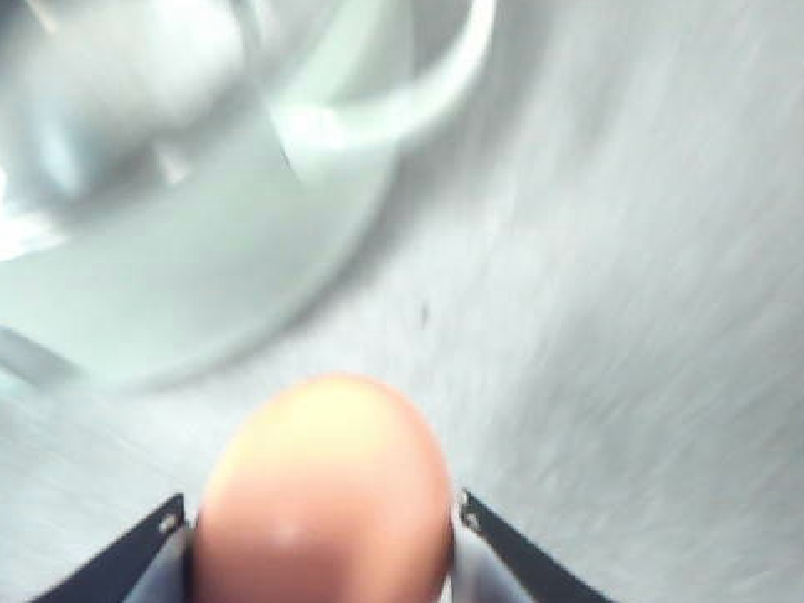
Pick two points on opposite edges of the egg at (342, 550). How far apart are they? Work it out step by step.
Actual span ≈ 4.0 cm
Endpoints: (193, 546), (449, 554)
Span in the image = √((449 − 193)² + (554 − 546)²) = 256 px
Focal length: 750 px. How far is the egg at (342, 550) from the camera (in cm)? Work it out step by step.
Distance = focal length × actual span ÷ span in the image = 750 × 4.0 ÷ 256 = 11.7 cm
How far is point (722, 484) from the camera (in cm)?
27.1
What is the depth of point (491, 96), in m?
0.317
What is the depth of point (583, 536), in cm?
27.3
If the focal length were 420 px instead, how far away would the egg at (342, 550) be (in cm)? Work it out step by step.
Distance = focal length × actual span ÷ span in the image = 420 × 4.0 ÷ 256 = 6.6 cm
